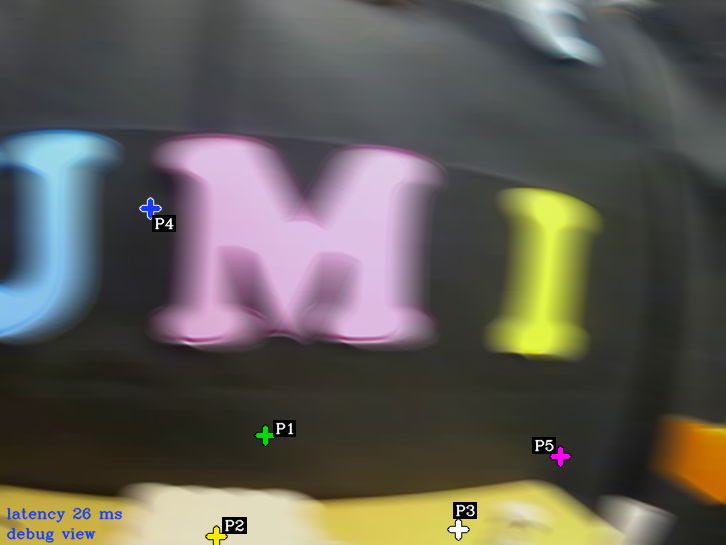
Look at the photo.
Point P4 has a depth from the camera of 24 inches.
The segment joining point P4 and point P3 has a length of 28 inches.
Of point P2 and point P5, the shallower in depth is point P2.
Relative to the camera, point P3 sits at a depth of 26 inches.
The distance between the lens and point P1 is 27 inches.
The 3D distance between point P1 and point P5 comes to 23 inches.
